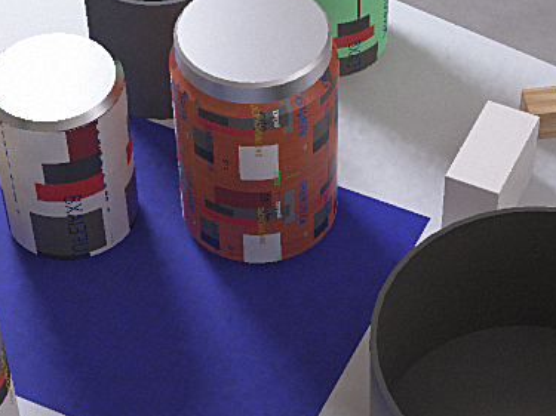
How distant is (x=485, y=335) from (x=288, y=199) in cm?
12.9

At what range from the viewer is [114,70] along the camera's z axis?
903 mm

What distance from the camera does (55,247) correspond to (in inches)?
37.33

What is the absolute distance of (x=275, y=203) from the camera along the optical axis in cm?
91.4

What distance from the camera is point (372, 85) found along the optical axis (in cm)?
105.0

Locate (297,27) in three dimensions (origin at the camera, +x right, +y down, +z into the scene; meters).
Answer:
(0.010, -0.093, 0.879)

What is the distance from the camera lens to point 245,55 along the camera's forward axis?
0.866m

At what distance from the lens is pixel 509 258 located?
0.878 metres

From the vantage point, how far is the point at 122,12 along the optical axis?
97.3 cm

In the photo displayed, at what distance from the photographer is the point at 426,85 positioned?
1049 mm

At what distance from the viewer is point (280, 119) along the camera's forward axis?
86.8 centimetres

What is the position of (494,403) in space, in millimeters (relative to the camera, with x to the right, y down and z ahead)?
(112, 102, 886)

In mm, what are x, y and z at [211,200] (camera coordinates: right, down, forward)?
(-36, -4, 922)
